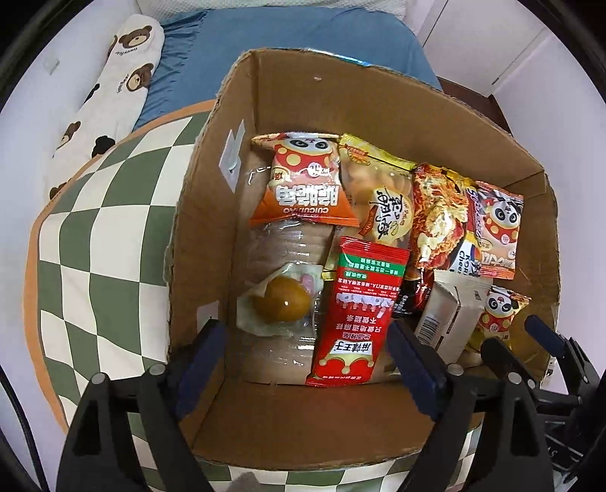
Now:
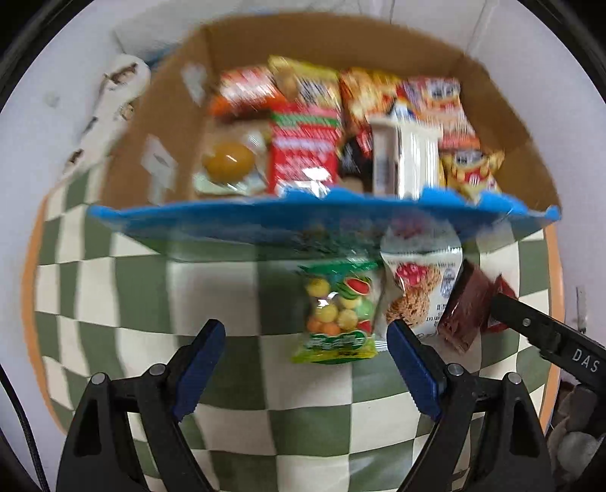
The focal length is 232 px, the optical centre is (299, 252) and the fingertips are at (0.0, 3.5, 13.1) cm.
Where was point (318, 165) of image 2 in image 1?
[375, 325]
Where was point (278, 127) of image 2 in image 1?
[343, 272]
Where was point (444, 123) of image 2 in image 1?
[495, 257]
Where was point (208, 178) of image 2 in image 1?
[254, 315]
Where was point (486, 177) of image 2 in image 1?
[506, 330]
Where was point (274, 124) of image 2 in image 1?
[339, 265]
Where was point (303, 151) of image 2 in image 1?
[364, 307]
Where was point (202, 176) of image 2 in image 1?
[246, 309]
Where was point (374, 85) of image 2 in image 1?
[449, 207]
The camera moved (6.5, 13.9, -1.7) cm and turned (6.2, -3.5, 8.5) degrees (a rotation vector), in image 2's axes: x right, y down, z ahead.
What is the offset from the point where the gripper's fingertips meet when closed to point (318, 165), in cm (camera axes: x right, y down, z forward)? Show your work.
Same point in image 1: (375, 325)
Lens distortion: small
With the camera's turn undone = (375, 325) rotated by (-6.2, 3.5, -8.5) degrees = (407, 342)
Disparity in y = 342 − 165 = 177 px
Pixels from centre = 342 − 252 = 90 px
Depth = (focal length × move down − pixels from centre × move ahead) ÷ disparity = (232 × 13.9 − 90 × (-1.7)) ÷ 177 = (3224.8 − (-153)) ÷ 177 = 3377.8 ÷ 177 = 19.1 cm
Right of the camera ≈ 1.6 cm
Down from the camera ≈ -7.5 cm
Offset = (right, down, depth) − fingertips = (1.6, -7.5, 19.1) − (0.0, 3.5, 13.1) = (1.6, -11.0, 6.0) cm
Between the fingers? no
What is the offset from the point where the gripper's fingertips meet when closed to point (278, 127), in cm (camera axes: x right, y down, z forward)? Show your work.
Same point in image 1: (343, 272)
Lens distortion: too large to triangulate
Depth by eye ≈ 18.4 cm
Right of the camera ≈ -1.9 cm
Down from the camera ≈ -11.1 cm
Offset = (right, down, depth) − fingertips = (-1.9, -11.1, 18.4) − (0.0, 3.5, 13.1) = (-1.9, -14.6, 5.3) cm
Between the fingers? no
